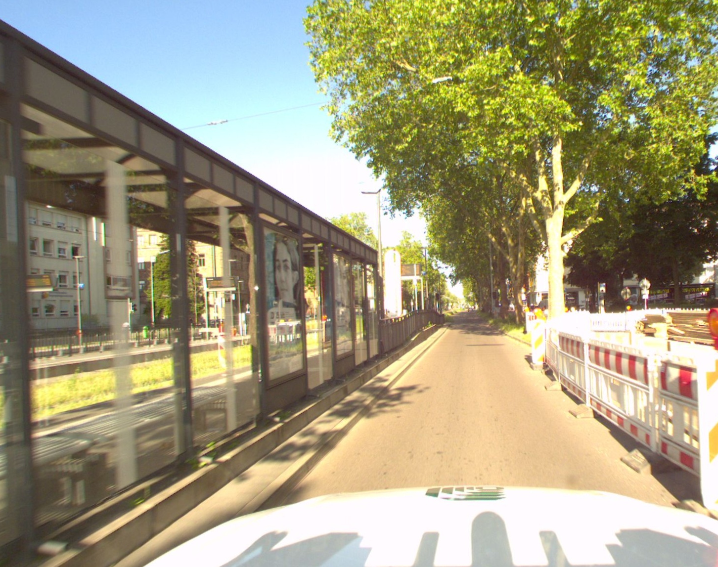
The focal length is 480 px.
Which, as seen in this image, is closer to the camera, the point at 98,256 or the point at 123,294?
the point at 123,294

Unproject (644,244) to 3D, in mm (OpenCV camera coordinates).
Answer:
(21479, -2972, 32612)

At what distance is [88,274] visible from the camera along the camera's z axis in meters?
65.0

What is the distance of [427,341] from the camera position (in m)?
20.6

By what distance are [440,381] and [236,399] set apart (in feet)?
18.7

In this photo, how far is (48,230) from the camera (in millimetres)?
60733

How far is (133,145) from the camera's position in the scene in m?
3.75

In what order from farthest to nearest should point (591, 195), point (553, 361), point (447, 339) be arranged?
point (447, 339), point (591, 195), point (553, 361)

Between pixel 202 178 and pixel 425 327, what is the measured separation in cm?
2027

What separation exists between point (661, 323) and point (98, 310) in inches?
2484

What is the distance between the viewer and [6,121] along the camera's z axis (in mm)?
2847

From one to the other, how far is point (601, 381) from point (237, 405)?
423 cm

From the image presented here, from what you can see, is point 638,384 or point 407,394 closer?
point 638,384

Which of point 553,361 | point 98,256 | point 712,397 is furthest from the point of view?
point 98,256

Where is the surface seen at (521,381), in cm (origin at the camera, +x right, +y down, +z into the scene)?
(331, 195, 909)

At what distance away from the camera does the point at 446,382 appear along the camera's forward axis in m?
9.61

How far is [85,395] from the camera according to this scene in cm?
1100

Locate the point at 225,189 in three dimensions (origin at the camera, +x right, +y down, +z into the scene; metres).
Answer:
(-1.20, -0.88, 5.01)

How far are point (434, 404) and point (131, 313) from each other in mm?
5041

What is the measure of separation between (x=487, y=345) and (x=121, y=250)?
16273 millimetres

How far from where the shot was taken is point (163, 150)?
13.3 feet

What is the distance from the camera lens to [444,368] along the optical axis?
1199cm

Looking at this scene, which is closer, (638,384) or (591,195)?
(638,384)
